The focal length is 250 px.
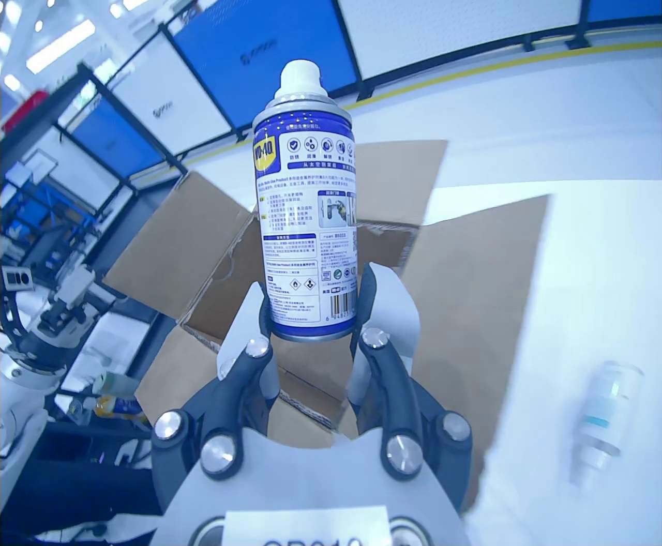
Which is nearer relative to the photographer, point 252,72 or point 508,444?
point 508,444

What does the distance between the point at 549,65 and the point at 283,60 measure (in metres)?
2.022

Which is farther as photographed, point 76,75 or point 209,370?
point 76,75

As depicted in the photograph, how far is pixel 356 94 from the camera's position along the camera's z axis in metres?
2.247

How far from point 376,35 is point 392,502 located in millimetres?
2588

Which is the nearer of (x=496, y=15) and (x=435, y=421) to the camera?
(x=435, y=421)

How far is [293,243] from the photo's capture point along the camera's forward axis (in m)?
0.098

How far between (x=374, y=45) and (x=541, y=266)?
2.343 m

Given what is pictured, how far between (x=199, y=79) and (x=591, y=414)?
341.5 centimetres

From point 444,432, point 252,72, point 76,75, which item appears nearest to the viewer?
point 444,432

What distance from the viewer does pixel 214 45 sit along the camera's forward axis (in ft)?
6.965

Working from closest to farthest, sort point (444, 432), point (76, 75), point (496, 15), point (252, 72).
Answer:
point (444, 432) < point (76, 75) < point (496, 15) < point (252, 72)

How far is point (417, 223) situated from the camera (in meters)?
0.285

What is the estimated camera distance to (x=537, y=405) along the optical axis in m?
0.283

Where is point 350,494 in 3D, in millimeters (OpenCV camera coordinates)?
(6, 49, 54)

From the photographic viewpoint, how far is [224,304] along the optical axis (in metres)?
0.436

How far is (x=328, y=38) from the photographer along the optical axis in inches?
74.69

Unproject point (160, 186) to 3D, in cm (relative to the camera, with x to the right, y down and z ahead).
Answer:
(-56.3, -28.7, 83.6)

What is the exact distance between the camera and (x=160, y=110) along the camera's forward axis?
2.816m

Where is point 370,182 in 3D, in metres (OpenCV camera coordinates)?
(0.063, -0.121, 0.342)

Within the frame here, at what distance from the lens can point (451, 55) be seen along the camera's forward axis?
5.794 feet

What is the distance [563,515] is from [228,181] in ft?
8.777

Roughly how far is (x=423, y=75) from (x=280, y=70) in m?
1.266
